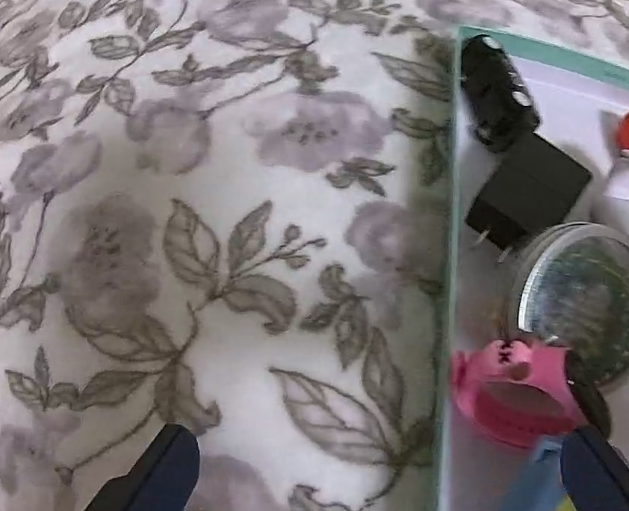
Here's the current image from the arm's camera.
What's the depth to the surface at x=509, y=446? Close to 165 millimeters.
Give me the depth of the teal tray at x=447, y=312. Close to 170 millimeters.
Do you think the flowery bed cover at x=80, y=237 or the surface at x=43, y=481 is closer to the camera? Closer: the surface at x=43, y=481
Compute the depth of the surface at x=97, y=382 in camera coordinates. It's about 188 millimeters away.
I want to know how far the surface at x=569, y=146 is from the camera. I'd estimate 230 millimeters.
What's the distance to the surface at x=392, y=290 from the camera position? The depth is 200 millimeters.
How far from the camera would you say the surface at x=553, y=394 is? 127 millimeters, roughly.
